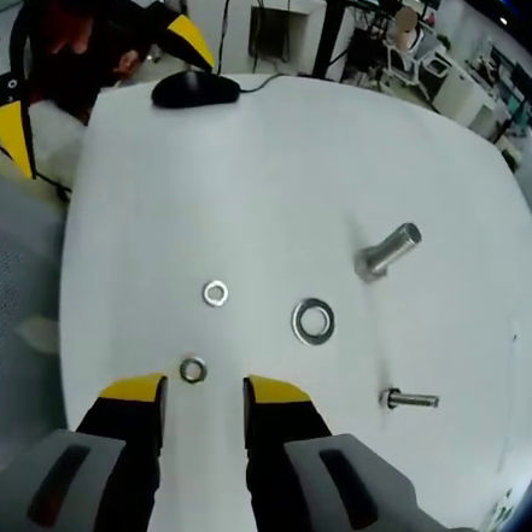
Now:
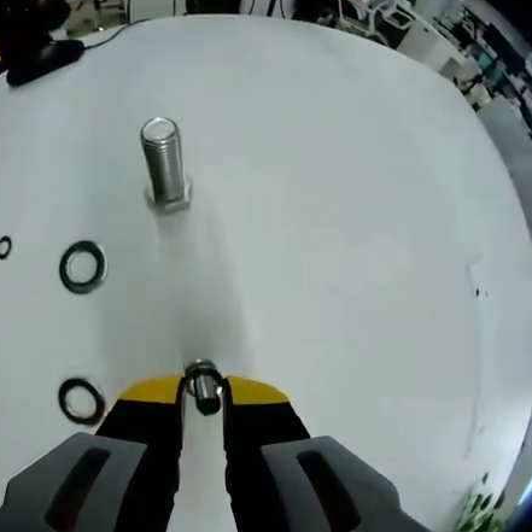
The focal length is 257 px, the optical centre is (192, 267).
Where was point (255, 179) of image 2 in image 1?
[409, 259]
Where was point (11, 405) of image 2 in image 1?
[209, 457]
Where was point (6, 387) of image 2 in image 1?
[208, 439]
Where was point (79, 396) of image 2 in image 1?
hidden
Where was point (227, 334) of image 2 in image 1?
[400, 371]
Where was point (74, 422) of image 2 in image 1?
hidden
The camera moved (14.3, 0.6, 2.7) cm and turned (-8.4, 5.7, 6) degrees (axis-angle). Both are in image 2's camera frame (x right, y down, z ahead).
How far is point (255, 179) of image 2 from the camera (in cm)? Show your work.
Same point in image 1: (409, 259)
Lens distortion: too large to triangulate
Depth by eye ≈ 17.1 cm
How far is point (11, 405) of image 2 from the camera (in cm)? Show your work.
Same point in image 1: (209, 457)
Lens distortion: too large to triangulate
Depth by eye ≈ 13.3 cm
